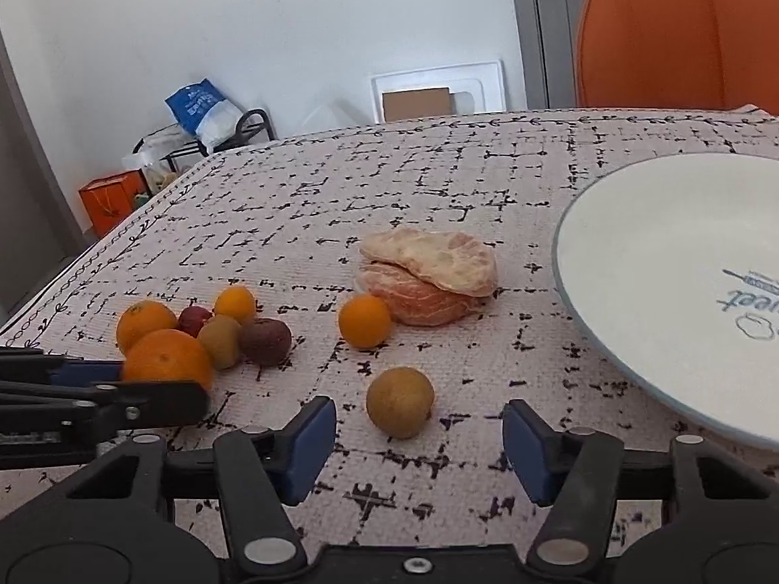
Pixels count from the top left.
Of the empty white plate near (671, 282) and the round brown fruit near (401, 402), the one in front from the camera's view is the round brown fruit.
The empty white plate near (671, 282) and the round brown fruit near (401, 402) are 14 centimetres apart.
